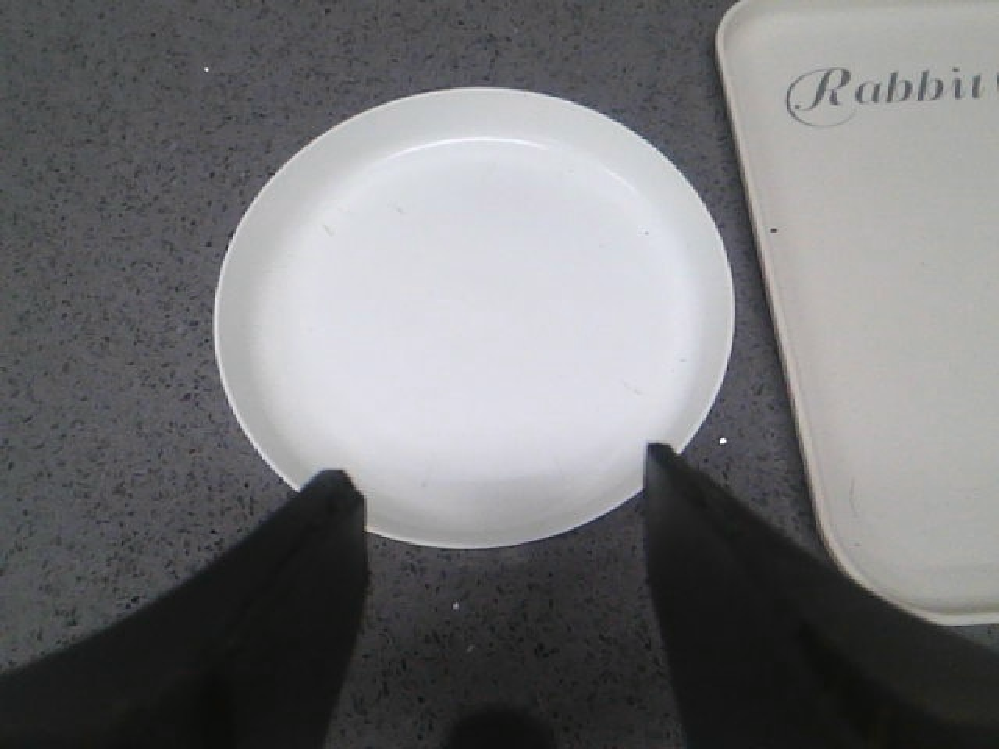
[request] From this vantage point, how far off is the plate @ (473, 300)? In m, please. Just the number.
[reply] 0.297
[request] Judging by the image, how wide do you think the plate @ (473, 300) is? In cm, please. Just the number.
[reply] 18.3
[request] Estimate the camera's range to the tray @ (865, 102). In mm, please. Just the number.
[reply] 327
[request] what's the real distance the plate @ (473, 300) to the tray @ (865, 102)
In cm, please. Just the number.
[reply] 18.8
